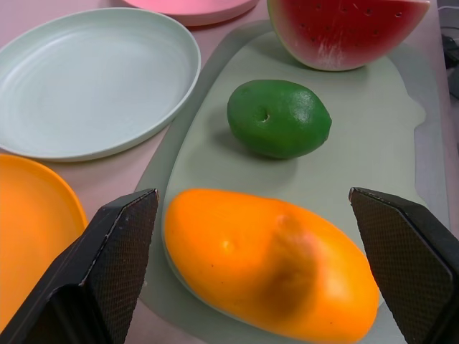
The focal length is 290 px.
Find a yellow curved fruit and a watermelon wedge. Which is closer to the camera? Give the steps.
Yellow curved fruit: pixel (270, 263), depth: about 11.1 cm
Watermelon wedge: pixel (330, 35), depth: about 22.9 cm
Compare the depths: 11.1 < 22.9
Closer to the camera: yellow curved fruit
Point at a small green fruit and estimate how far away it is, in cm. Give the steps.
Position in the image: (277, 117)
Opposite edges: (227, 119), (330, 119)
Size in pixels = 330 - 227 = 103 px
Physical size: about 6.2 cm
Depth = focal length * physical size / size in pixels = 290 * 6.2 / 103 = 17.5 cm
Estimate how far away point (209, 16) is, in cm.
28.5
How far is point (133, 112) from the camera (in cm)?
23.4
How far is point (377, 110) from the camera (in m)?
0.223
